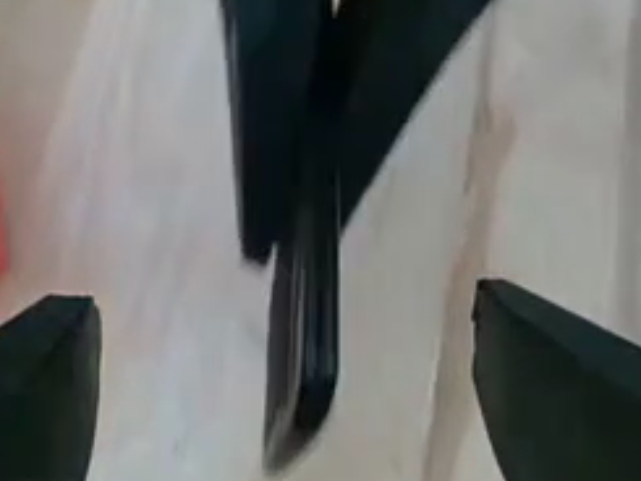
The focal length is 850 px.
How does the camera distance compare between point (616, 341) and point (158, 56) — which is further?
point (158, 56)

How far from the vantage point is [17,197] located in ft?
0.901

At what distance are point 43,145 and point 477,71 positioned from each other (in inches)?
5.90

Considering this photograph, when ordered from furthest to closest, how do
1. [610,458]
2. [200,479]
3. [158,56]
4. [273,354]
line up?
[158,56], [200,479], [273,354], [610,458]

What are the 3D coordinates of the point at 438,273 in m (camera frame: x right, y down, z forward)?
(0.035, 0.010, 0.270)

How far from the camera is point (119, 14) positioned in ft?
0.973

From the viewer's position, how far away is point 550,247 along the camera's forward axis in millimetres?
273

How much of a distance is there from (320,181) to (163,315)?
0.152m

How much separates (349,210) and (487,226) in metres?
0.148

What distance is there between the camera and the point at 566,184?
0.917 feet

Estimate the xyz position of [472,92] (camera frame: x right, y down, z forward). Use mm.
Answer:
(50, -50, 289)

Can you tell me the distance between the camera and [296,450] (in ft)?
0.354

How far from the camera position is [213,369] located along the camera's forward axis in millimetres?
260

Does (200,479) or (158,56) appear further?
(158,56)

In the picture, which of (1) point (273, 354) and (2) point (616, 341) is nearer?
(2) point (616, 341)

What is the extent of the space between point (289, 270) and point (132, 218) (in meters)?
0.167

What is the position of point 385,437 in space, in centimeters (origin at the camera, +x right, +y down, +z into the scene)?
(1.8, 5.6, 25.5)

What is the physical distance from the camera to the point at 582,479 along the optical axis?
87 mm

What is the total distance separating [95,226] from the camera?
0.893 ft

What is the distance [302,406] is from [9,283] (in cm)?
18.9

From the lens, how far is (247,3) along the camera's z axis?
118mm

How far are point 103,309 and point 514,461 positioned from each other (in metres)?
0.186

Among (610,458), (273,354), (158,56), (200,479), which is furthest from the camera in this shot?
(158,56)
